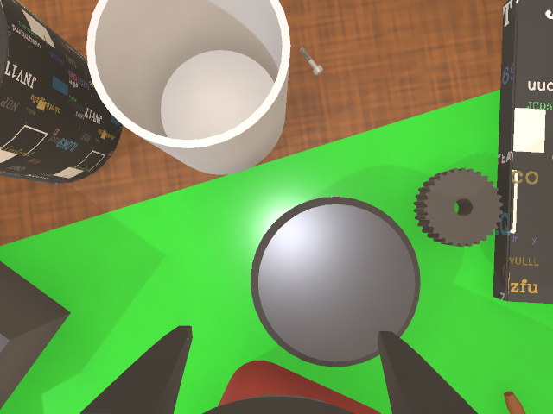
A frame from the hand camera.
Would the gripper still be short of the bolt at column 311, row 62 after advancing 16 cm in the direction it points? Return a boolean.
False
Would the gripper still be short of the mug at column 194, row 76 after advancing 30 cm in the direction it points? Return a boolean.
False
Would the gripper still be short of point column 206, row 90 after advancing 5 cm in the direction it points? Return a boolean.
True
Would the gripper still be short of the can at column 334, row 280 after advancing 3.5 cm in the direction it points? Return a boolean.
True
